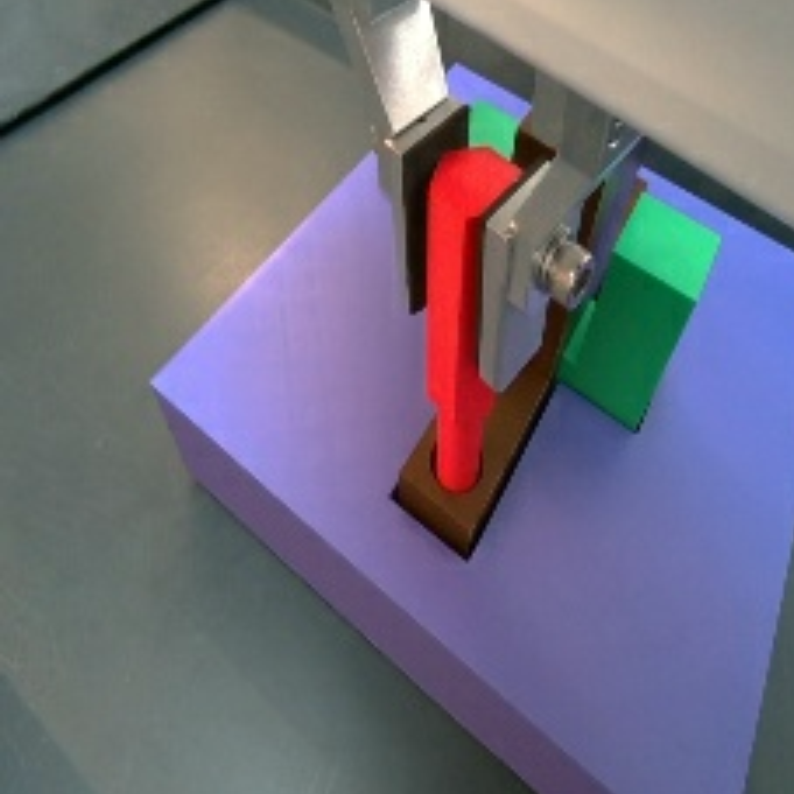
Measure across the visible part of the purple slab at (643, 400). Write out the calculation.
Real size ≈ 24.0 cm
Edges: (404, 666), (782, 248)
Size in pixels = sqrt((782 - 404)^2 + (666 - 248)^2) = 564 px
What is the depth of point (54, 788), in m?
0.195
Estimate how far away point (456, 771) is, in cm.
20.9
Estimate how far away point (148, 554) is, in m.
0.236
